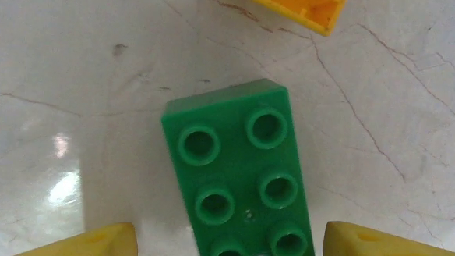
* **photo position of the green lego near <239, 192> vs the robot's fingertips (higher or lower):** higher
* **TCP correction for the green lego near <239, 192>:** 0 cm to the right / 2 cm up
